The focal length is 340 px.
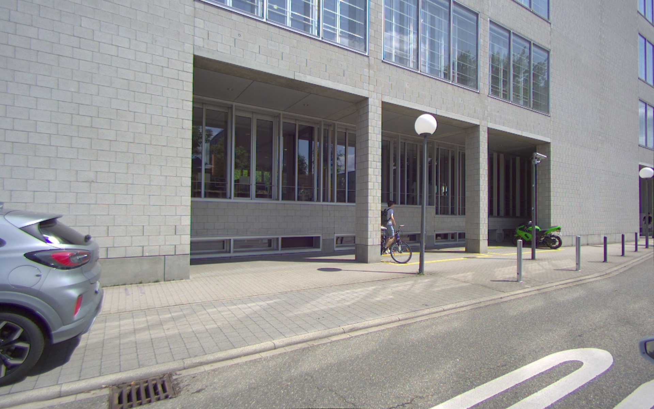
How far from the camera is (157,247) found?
6909 millimetres

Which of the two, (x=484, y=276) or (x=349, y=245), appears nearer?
(x=484, y=276)

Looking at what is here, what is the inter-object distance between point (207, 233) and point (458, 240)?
11663 mm

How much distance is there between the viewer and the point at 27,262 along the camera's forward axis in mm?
2992

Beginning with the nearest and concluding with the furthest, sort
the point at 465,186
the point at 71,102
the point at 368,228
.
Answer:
the point at 71,102 → the point at 368,228 → the point at 465,186

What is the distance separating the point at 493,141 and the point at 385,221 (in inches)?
311

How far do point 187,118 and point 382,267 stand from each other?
19.2ft

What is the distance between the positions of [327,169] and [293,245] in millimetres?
3033

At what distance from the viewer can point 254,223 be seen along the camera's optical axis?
35.3ft

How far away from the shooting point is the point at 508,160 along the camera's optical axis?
764 inches

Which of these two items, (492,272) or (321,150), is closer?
(492,272)

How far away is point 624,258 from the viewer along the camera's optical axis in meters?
11.7

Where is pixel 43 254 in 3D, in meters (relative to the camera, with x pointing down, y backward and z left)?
(0.43, -3.13, 2.67)

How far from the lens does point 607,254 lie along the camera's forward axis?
12.6 meters

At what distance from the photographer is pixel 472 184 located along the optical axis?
12.9 m

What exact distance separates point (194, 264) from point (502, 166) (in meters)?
17.9

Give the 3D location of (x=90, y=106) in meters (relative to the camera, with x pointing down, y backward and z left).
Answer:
(-1.83, -6.34, 4.52)

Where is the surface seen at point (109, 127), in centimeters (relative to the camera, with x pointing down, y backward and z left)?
(-147, -647, 425)

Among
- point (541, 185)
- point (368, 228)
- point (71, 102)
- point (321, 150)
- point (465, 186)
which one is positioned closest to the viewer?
point (71, 102)

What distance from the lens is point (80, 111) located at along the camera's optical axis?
20.5 feet

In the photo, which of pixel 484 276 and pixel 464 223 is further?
pixel 464 223

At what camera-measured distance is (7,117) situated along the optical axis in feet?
18.8

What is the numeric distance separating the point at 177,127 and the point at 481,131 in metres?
10.9
